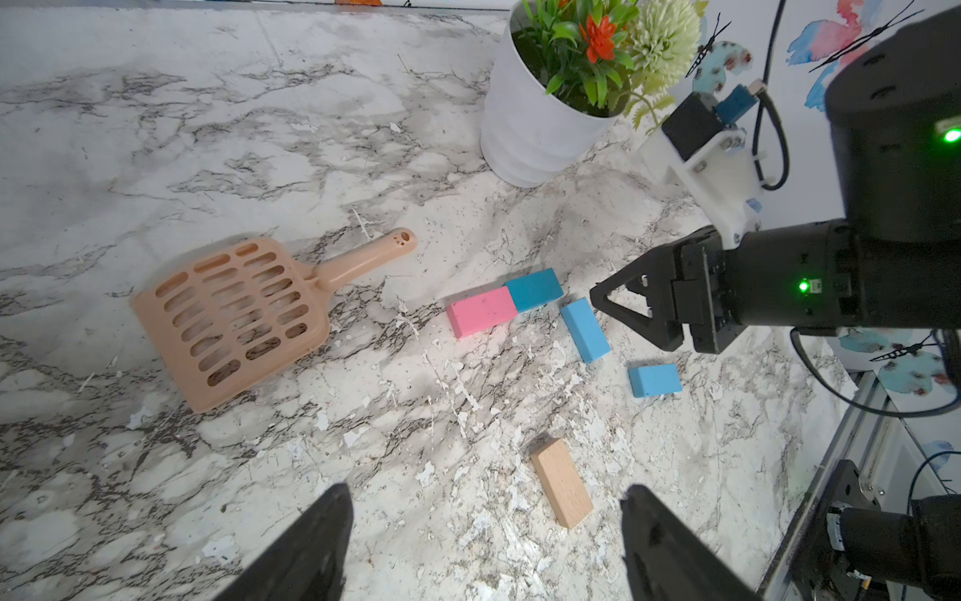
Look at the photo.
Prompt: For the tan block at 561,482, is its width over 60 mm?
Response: no

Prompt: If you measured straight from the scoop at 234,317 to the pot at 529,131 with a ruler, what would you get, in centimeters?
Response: 26.9 cm

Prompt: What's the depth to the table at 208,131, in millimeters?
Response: 275 mm

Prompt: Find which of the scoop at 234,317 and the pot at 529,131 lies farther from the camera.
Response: the pot

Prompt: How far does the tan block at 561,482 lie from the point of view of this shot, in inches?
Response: 11.0 in

